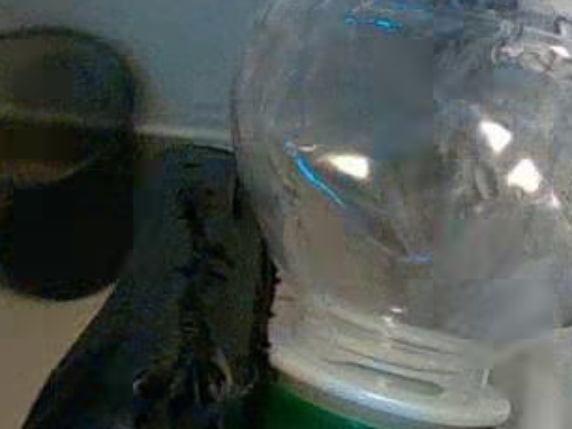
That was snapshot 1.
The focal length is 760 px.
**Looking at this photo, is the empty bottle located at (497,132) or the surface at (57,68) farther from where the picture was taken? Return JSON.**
{"value": "surface at (57,68)"}

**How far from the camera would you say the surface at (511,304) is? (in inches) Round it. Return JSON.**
{"value_in": 3}

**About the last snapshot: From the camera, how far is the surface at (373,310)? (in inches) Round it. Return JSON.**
{"value_in": 3}

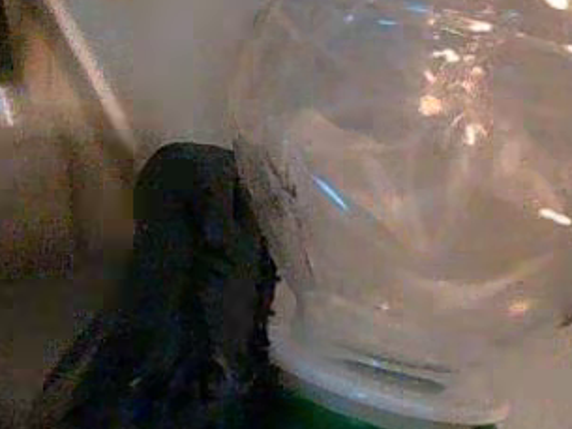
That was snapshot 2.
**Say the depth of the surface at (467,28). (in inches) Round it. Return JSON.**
{"value_in": 3}

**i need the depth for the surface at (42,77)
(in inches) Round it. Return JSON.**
{"value_in": 34}

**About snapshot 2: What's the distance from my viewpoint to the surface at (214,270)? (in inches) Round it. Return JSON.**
{"value_in": 3}

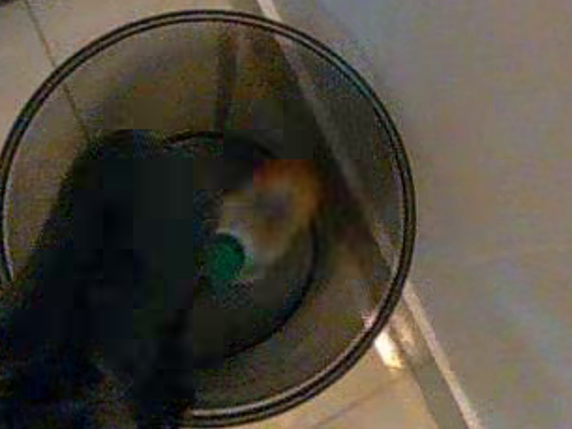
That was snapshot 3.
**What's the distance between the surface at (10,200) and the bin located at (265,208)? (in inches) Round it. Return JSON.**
{"value_in": 10}

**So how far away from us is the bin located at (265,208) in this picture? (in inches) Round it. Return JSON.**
{"value_in": 27}

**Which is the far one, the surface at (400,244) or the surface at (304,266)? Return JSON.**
{"value": "surface at (304,266)"}

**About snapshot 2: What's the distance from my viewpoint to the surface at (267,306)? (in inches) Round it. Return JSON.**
{"value_in": 3}

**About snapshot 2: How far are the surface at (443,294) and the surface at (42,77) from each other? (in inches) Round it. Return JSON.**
{"value_in": 33}

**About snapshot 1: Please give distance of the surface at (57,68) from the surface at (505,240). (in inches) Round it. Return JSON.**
{"value_in": 39}

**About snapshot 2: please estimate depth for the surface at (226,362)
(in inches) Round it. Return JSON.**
{"value_in": 3}

